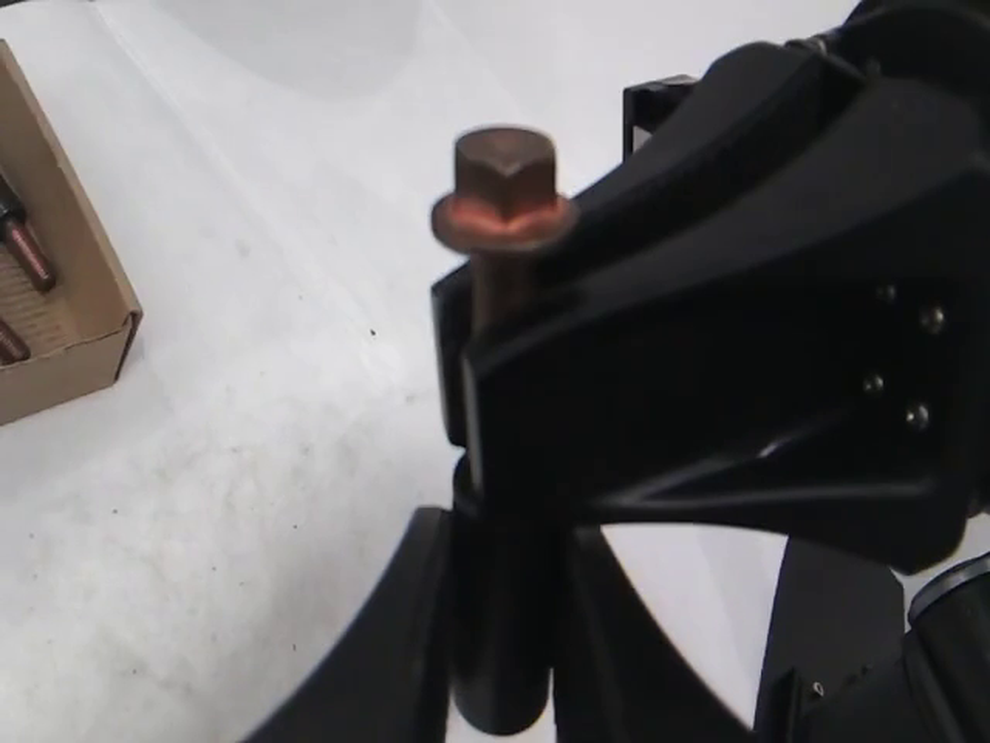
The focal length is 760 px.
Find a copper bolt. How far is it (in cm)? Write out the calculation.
Location: (505, 188)
Edge pixels: (445, 244), (562, 196)
Size in the image = √((562 - 445)² + (244 - 196)²) = 126 px
Real size ≈ 1.5 cm
Depth = focal length · real size / size in the image = 760 · 1.5 / 126 = 9.0 cm
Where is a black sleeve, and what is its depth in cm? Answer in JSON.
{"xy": [498, 664], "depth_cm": 10.7}
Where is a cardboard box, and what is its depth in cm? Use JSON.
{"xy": [48, 310], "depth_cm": 31.2}
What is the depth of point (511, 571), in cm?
9.9
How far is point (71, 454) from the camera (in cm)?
29.2
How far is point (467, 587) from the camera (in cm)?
10.2
